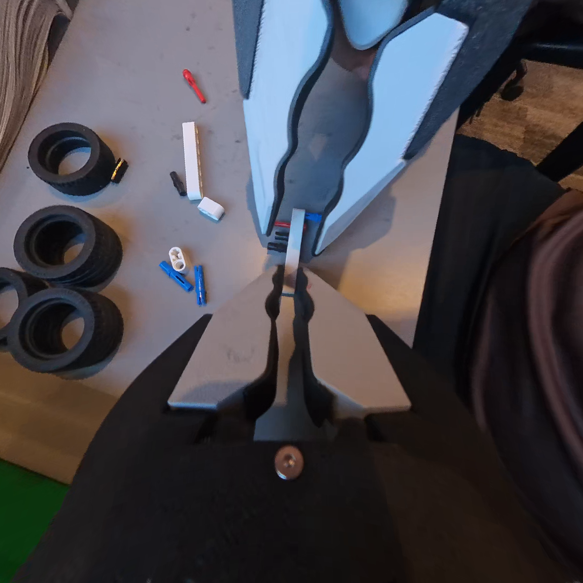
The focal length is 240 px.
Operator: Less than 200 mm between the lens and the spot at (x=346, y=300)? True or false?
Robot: True
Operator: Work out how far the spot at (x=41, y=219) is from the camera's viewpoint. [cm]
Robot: 13.2 cm
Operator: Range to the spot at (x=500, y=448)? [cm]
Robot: 20.0 cm
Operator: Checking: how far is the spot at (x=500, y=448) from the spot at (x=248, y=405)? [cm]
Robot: 24.6 cm
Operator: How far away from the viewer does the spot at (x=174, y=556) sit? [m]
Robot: 0.039 m
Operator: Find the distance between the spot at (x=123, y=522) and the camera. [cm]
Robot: 4.2 cm
